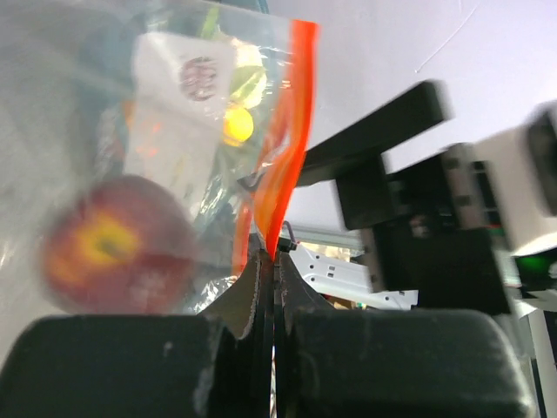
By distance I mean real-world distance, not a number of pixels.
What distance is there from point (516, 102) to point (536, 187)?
516 mm

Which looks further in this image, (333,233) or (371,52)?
(333,233)

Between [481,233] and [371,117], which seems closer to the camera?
[481,233]

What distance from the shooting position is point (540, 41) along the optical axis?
49.9 centimetres

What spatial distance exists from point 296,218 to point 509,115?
0.515m

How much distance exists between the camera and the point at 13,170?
0.281 metres

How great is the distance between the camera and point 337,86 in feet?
2.077

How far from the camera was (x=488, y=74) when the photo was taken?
1.802 feet

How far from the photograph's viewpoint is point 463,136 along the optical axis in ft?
2.048

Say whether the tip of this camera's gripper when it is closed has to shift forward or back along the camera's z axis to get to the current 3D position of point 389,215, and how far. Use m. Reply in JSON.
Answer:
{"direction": "forward", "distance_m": 0.055}

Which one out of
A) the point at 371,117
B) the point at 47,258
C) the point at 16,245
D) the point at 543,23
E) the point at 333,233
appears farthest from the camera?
the point at 333,233

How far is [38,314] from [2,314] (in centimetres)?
3.2

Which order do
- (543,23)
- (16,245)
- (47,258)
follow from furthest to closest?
1. (543,23)
2. (47,258)
3. (16,245)

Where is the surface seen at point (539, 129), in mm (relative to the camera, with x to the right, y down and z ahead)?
(118, -37, 153)

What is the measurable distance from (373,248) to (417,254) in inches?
1.34

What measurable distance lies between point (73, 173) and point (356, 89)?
1.602ft

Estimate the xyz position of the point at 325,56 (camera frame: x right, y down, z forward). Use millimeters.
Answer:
(82, -273, 600)

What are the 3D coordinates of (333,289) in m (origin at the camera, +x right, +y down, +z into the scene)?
(0.077, 0.112, 0.487)

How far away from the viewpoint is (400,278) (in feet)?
0.677

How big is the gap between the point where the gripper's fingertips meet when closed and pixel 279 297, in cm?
6.1

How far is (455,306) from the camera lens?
17.4 centimetres

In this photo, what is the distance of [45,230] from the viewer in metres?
0.312

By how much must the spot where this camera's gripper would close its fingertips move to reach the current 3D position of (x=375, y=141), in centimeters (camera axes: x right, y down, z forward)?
(5.5, -5.6, 3.5)

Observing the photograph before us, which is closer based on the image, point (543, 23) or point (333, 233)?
point (543, 23)

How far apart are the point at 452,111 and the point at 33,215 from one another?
63.0 centimetres

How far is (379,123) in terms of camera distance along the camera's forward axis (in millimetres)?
183

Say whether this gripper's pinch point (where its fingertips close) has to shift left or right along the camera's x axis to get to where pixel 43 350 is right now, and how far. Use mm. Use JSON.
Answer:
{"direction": "left", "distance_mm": 19}
